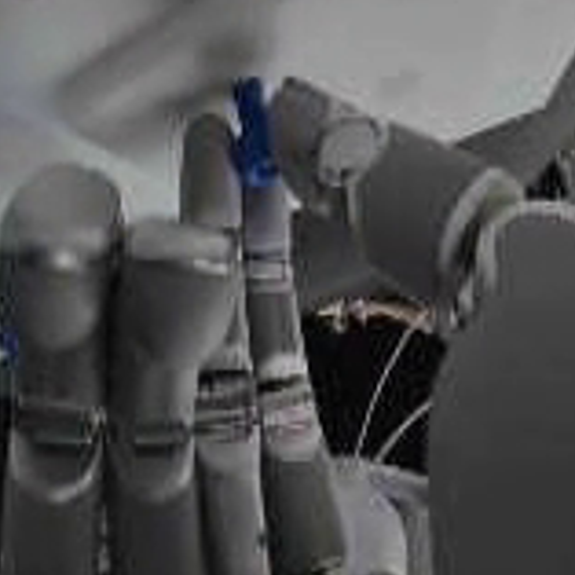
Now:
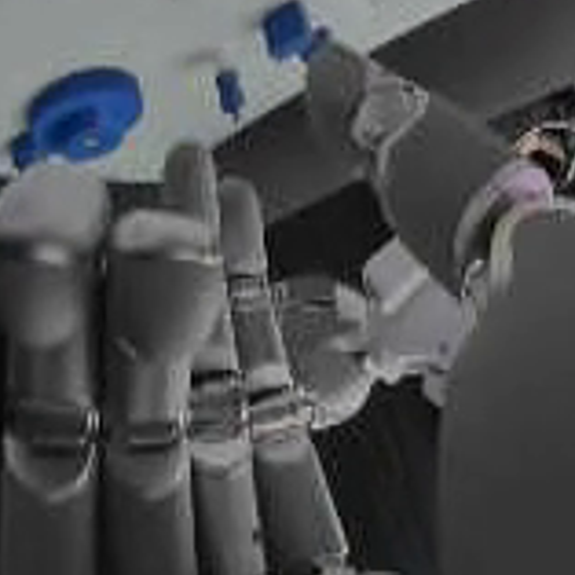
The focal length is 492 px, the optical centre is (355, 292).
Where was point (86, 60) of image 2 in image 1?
out of view
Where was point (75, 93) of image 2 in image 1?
out of view
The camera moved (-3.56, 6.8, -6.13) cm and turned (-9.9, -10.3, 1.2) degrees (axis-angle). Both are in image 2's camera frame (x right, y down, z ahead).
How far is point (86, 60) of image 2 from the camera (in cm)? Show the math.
Match in image 1: out of view, so can't triangulate
Depth ≈ 19.6 cm
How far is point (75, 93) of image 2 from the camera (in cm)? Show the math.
Match in image 1: out of view, so can't triangulate
Depth ≈ 20.2 cm
